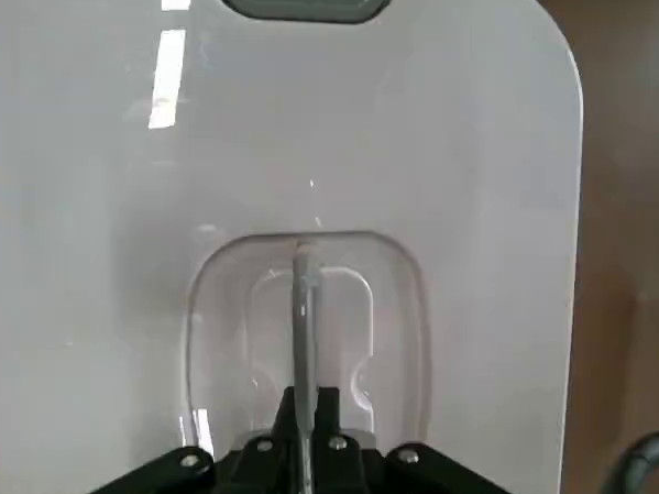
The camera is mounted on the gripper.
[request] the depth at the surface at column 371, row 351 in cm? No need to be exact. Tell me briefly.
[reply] Looks like 17 cm.
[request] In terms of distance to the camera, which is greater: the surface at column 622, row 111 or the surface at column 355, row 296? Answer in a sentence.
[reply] I'd go with the surface at column 622, row 111.
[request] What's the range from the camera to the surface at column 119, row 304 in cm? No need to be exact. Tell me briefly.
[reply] Looks like 14 cm.
